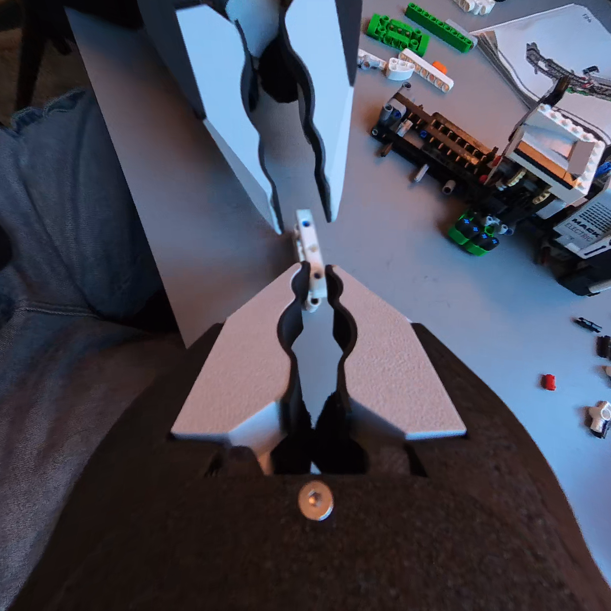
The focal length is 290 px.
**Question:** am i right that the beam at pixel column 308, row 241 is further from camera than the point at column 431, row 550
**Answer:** yes

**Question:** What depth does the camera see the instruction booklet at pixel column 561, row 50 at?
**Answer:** 285 mm

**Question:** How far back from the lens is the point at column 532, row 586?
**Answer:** 40 mm

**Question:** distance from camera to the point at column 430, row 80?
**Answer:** 253 mm

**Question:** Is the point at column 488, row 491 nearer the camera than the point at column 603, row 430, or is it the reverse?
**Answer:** the point at column 488, row 491

